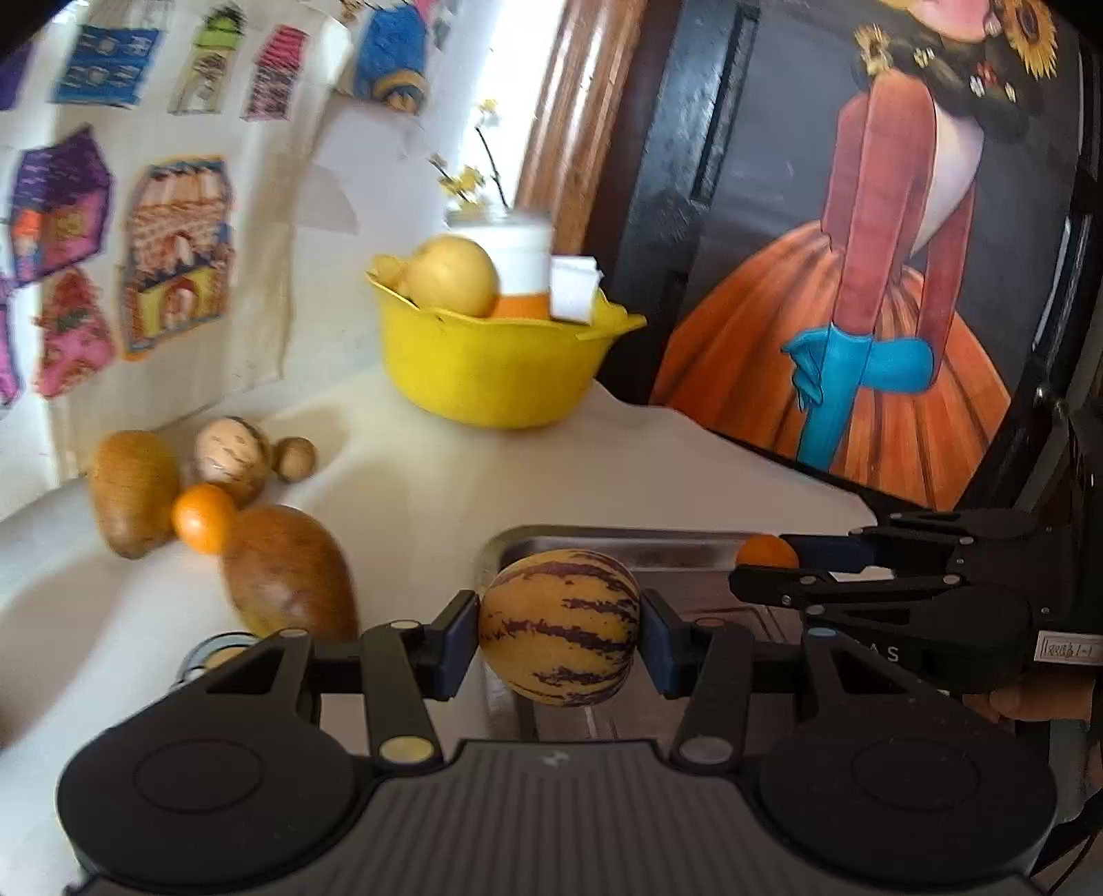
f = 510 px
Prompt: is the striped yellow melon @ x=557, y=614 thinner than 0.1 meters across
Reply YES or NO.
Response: YES

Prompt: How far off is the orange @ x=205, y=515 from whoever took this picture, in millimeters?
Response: 197 millimeters

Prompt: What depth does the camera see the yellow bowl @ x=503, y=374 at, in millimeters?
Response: 329 millimeters

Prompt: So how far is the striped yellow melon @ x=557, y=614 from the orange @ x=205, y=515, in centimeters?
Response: 18.1 centimeters

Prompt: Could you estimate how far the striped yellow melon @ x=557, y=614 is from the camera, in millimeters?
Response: 122 millimeters

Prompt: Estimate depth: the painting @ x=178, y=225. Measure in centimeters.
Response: 18.7 centimeters

